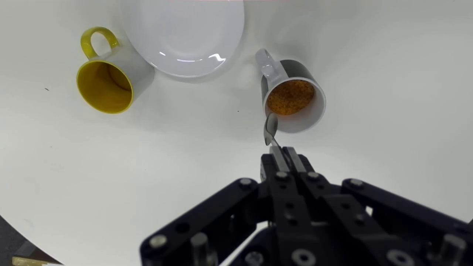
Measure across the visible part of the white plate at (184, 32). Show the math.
Physical size ~ 17.8 cm
Opposite edges: (129, 38), (240, 38)
Size in the image = 240 - 129 = 111 px
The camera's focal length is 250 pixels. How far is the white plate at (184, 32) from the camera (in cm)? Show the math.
Distance from the camera = focal length * physical size / size in the image = 250 * 17.8 / 111 = 40.1 cm
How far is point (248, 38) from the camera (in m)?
0.411
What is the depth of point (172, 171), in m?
0.564
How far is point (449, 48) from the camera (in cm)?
40.2
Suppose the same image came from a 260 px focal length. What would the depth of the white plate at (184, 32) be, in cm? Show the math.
Distance from the camera = focal length * physical size / size in the image = 260 * 17.8 / 111 = 41.7 cm
